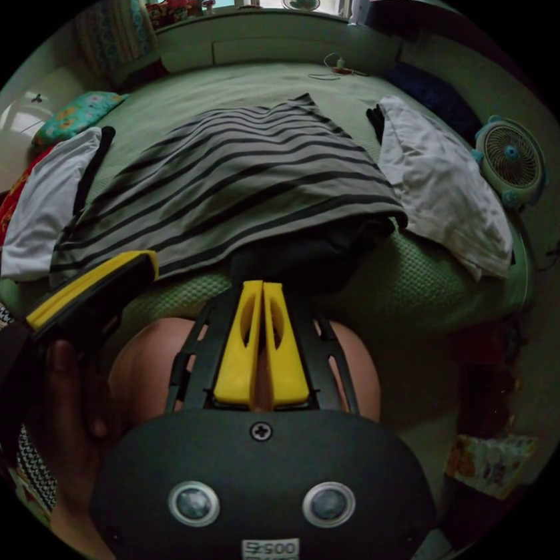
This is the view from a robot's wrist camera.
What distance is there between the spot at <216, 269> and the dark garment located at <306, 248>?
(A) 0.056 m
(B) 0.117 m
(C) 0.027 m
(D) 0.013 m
B
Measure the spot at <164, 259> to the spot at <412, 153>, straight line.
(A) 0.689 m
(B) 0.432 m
B
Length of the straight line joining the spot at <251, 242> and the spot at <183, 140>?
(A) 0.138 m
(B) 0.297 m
B
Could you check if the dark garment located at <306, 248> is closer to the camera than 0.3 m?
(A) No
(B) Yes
B
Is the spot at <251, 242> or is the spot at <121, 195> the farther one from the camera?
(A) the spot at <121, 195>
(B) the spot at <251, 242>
A
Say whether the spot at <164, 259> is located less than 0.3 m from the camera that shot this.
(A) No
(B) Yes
B
